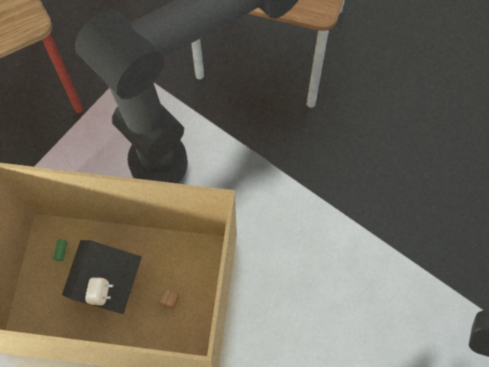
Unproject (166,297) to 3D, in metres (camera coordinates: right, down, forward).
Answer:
(-0.135, 0.196, 1.240)

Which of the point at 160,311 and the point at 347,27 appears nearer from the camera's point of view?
the point at 160,311

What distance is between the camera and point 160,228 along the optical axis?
51.63 inches

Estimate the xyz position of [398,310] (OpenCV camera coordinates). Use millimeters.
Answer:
(269, 222, 1258)

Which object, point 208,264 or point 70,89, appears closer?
point 208,264

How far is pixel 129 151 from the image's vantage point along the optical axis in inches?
52.78

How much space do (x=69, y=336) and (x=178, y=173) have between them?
0.343 meters

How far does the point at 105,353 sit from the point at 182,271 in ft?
0.823

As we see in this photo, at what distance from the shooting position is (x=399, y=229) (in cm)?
218.2

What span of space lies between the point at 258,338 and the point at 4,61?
62.34 inches

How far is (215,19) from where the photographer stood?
103.9cm

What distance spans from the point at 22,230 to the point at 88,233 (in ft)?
0.376

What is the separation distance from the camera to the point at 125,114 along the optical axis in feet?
3.656

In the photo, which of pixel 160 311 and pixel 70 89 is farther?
pixel 70 89

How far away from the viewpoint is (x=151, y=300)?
49.76 inches

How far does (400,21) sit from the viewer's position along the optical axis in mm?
2467

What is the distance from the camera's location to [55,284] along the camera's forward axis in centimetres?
127.6
